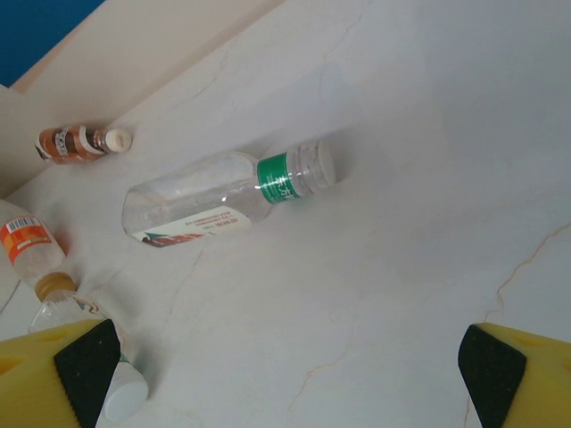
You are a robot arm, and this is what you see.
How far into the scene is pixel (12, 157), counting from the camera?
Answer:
Around 62.1 cm
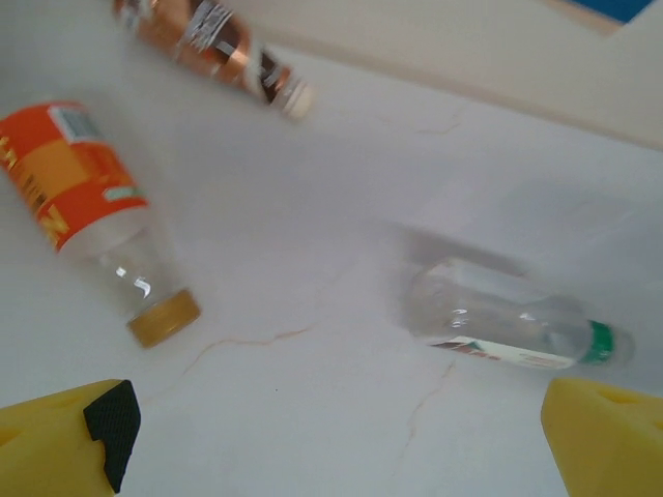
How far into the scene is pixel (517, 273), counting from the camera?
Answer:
Around 39.5 cm
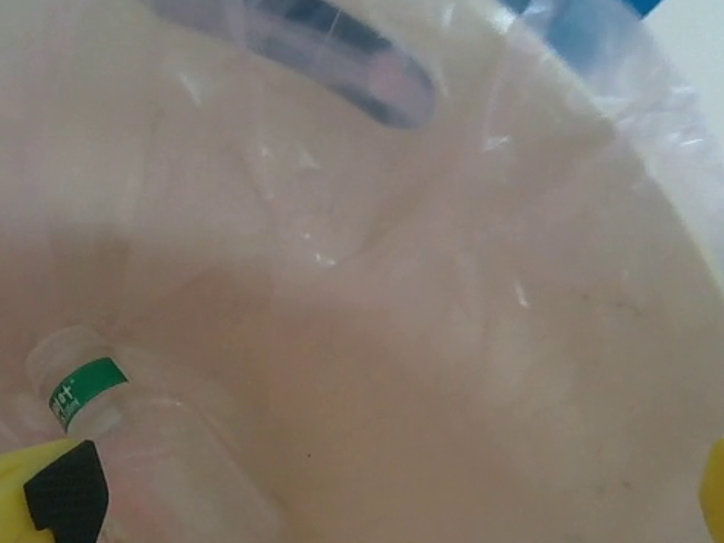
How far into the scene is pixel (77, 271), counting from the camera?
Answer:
Around 21.7 cm
